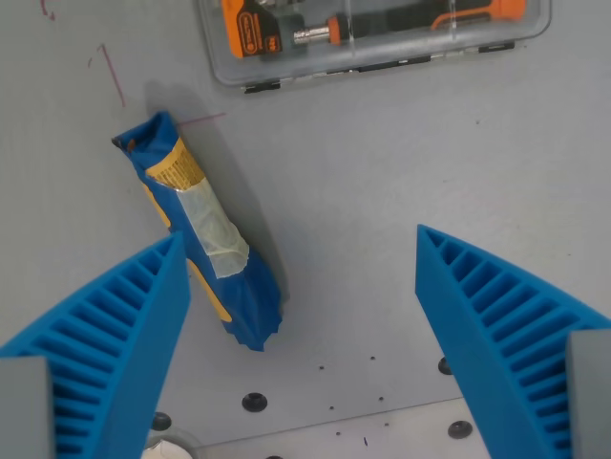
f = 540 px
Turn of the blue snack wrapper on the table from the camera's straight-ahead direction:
18°
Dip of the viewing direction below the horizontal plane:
67°
